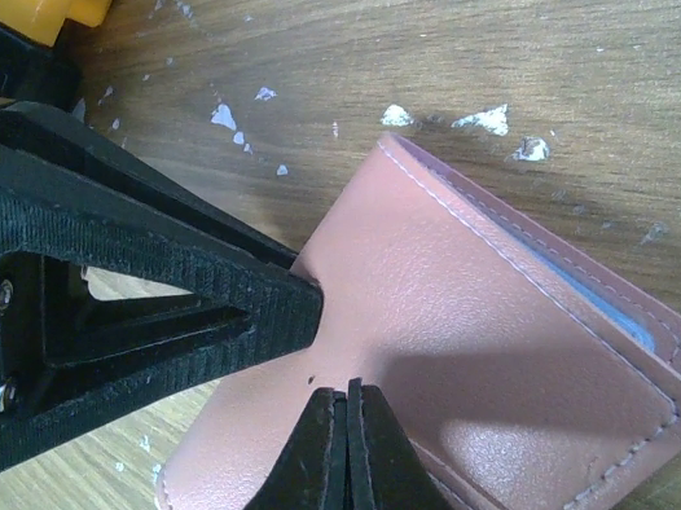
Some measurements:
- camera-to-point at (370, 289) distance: 4.1 inches
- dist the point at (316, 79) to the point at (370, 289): 2.7 inches
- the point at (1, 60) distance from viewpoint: 7.4 inches
